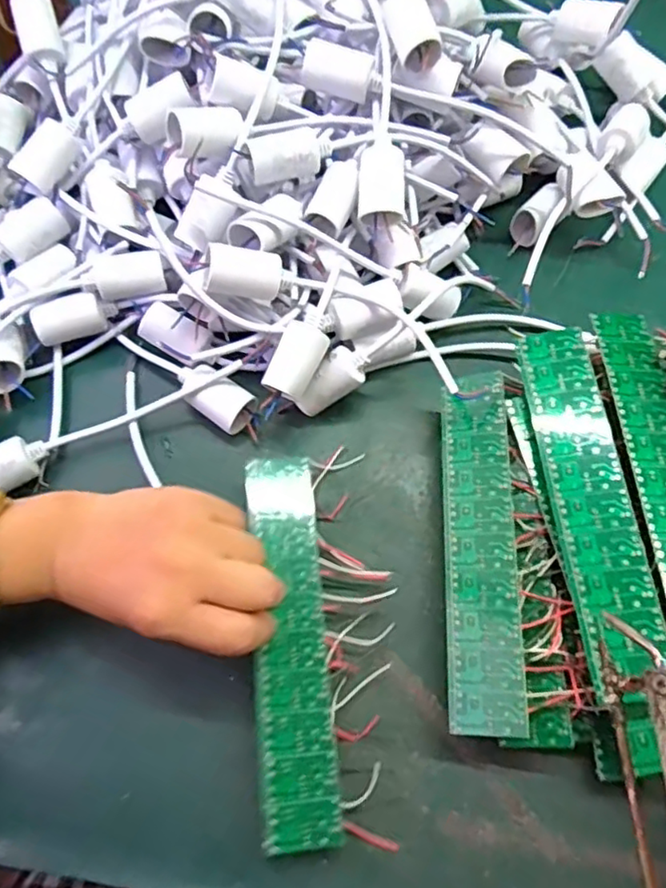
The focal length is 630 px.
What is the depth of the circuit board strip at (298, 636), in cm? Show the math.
Edge pixels: (276, 459), (303, 851)
Real span ≈ 21.6 cm
Apparent span = √((303 - 276)² + (851 - 459)²) = 393 px
Distance = focal length · real span / apparent span = 630 · 21.6 / 393 = 34.6 cm
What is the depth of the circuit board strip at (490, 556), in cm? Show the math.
Edge pixels: (467, 378), (490, 737)
Real span ≈ 20.1 cm
Apparent span = √((490 - 467)² + (737 - 378)²) = 360 px
Distance = focal length · real span / apparent span = 630 · 20.1 / 360 = 35.2 cm
